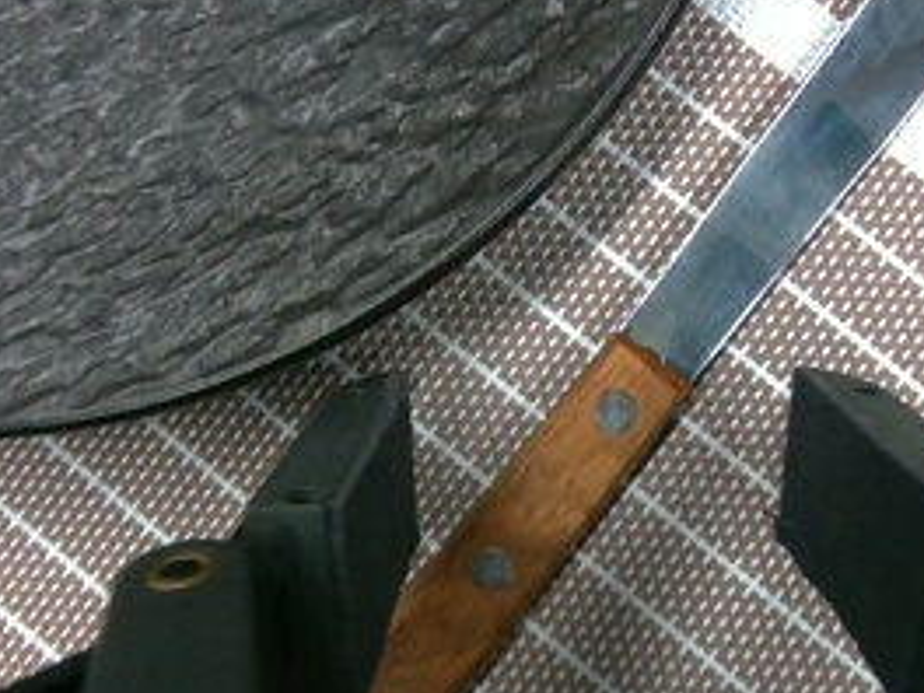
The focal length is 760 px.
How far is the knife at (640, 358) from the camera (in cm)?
10.4
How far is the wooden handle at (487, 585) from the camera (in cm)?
10.4
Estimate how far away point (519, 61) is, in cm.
9.9
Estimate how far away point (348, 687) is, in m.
0.07
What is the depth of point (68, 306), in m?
0.10
